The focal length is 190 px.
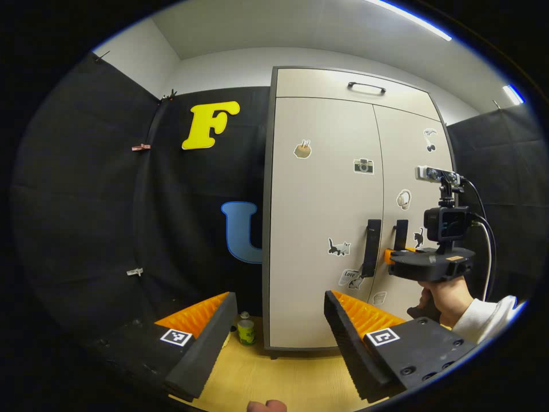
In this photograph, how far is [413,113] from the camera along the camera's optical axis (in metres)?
0.347

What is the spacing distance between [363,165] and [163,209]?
0.875m

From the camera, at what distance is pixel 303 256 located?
1.282 feet

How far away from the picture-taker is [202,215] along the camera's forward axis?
31.39 inches

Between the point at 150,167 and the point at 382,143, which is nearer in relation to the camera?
the point at 382,143

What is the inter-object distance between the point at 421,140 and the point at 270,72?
0.962 meters

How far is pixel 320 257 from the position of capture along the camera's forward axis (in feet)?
1.268

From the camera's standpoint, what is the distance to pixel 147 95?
682 mm

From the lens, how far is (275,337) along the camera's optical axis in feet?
1.322

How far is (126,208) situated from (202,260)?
0.490m

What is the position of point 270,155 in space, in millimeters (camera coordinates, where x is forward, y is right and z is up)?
(397, -10, 129)

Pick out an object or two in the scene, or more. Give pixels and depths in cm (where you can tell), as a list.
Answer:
- handle (366, 87): 36.8 cm
- wooden floor (279, 377)
- beige shoe cabinet (325, 229): 38.5 cm
- small green can (245, 331): 53.4 cm

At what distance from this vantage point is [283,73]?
0.397m

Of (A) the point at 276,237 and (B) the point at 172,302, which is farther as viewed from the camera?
(B) the point at 172,302

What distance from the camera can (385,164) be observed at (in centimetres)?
36.5

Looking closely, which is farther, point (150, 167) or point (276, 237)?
point (150, 167)

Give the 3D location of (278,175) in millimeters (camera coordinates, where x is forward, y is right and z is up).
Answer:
(395, 9, 76)

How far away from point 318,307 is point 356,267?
15.2 cm
